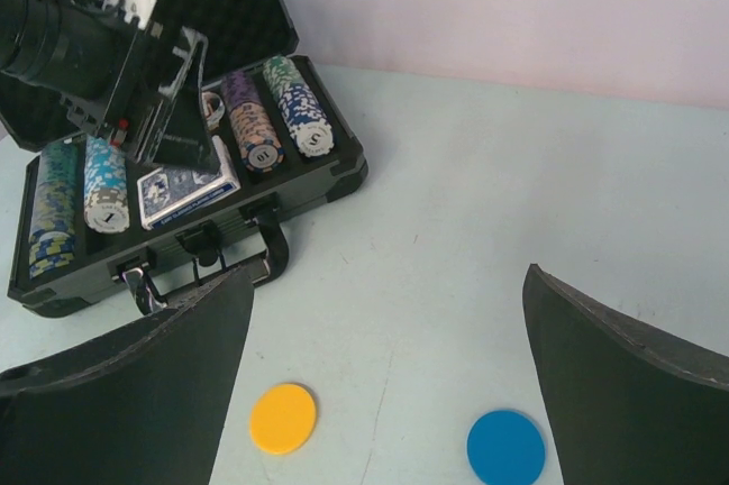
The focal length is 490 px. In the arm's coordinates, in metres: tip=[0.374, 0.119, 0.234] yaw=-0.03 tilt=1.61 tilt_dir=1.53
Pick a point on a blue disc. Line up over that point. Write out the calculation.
Blue disc: at (503, 445)
Going straight down, the gripper lands at: (448, 471)
Offset right in the image ≈ 0.038 m
Offset up in the image ≈ 0.013 m
Image right, in the arm's axes = (cos(yaw), sin(yaw)) = (cos(-0.03), sin(-0.03)) = (1.000, -0.030)
Image up, in the arm's axes = (-sin(yaw), cos(yaw)) = (0.030, 1.000)
Move = offset right · image right + offset up · image up = 0.038 · (1.000, -0.030) + 0.013 · (0.030, 1.000) = (0.038, 0.012) m
Goal = tip + move = (0.374, 0.119) + (0.038, 0.012) = (0.412, 0.131) m
Distance to move = √(0.038² + 0.012²) = 0.040 m
Lined up already (within 0.02 m)? 0.040 ≥ 0.02, so no
